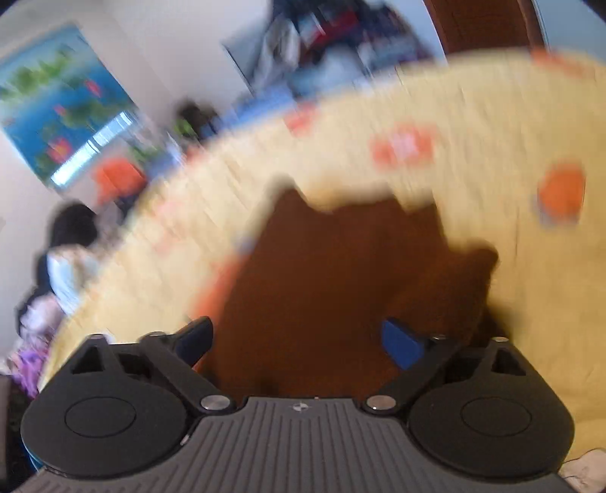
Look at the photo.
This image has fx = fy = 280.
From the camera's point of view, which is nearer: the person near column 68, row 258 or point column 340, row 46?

The person near column 68, row 258

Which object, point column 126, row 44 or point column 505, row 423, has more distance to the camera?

Point column 126, row 44

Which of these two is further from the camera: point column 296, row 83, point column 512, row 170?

Point column 296, row 83

